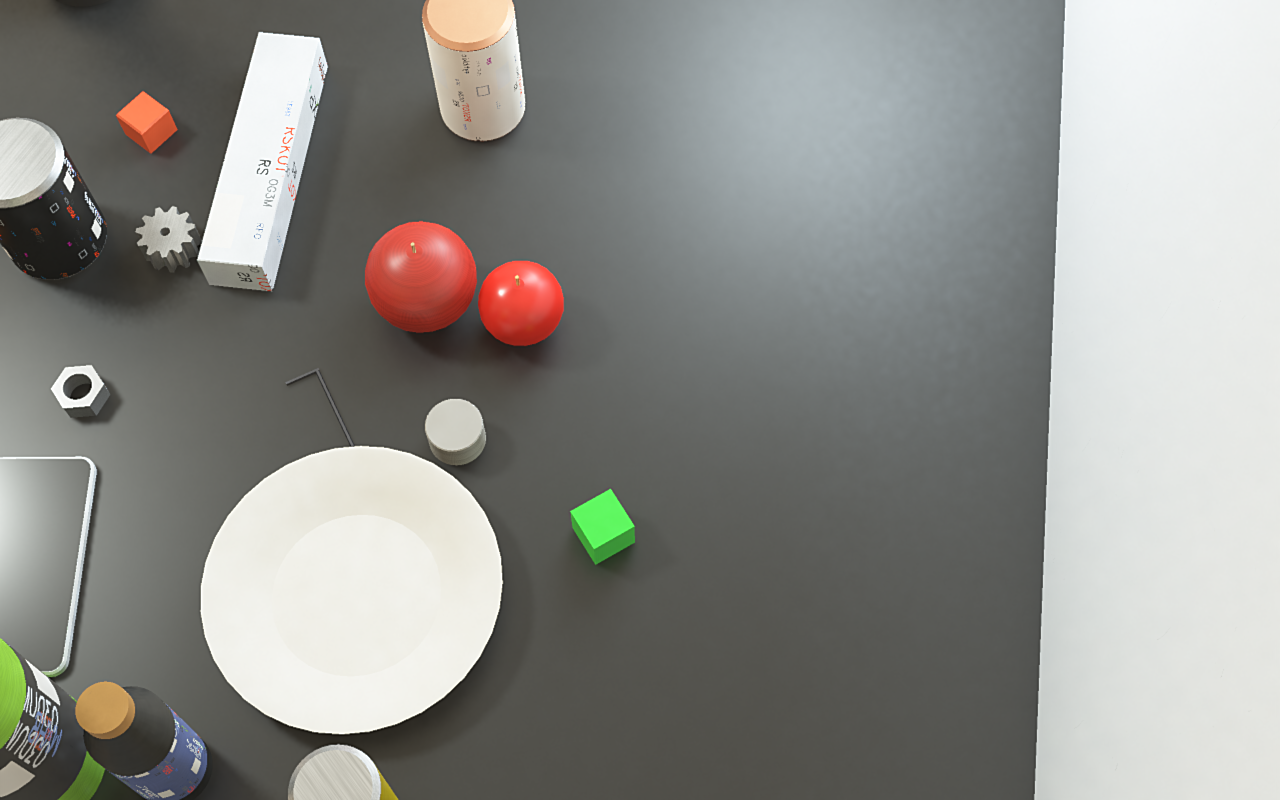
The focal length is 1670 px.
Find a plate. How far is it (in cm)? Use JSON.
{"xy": [351, 590], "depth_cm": 113.5}
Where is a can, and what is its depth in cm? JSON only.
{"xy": [475, 66], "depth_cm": 120.1}
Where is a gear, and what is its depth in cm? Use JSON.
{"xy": [168, 239], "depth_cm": 123.1}
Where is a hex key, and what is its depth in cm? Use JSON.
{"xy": [329, 398], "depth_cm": 119.7}
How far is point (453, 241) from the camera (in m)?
1.18
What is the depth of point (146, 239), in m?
1.23
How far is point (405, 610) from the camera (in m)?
1.13
